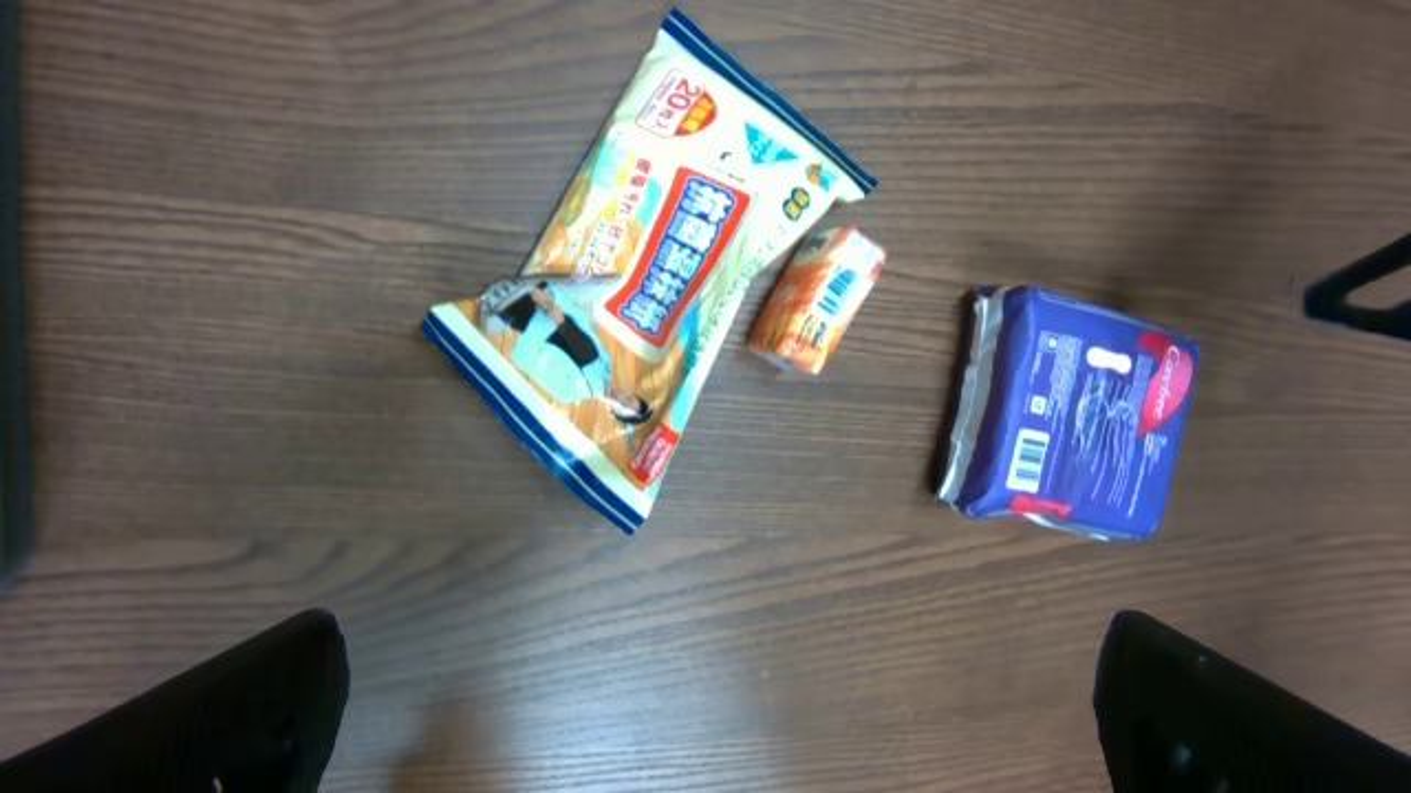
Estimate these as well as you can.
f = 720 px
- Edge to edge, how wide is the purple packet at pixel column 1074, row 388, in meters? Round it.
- Approximately 0.12 meters.
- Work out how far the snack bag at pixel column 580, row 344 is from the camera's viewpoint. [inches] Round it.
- Approximately 13 inches.
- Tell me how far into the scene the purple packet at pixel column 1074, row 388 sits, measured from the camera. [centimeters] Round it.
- Approximately 39 centimeters.
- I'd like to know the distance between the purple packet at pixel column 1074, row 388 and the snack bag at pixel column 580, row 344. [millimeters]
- Approximately 265 millimeters.
